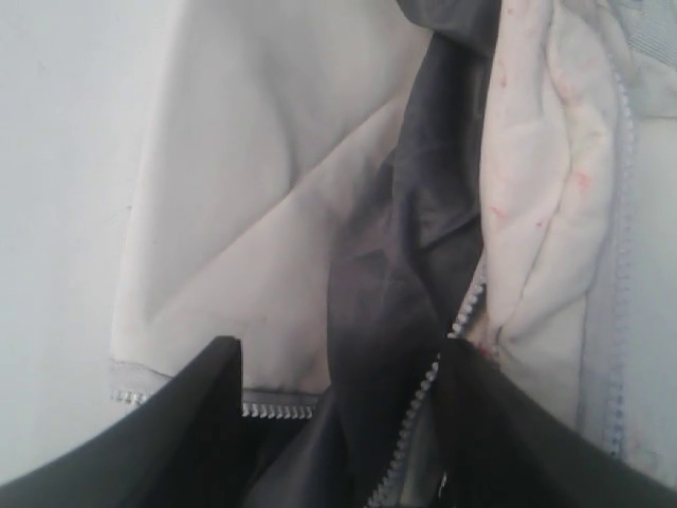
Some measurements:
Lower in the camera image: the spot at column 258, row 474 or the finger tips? The spot at column 258, row 474
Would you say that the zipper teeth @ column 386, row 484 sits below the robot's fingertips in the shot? Yes
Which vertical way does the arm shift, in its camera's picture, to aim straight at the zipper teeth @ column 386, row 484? Down
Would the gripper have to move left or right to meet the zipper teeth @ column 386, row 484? Right
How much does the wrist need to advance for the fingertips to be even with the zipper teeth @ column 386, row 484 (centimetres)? 2.0 centimetres
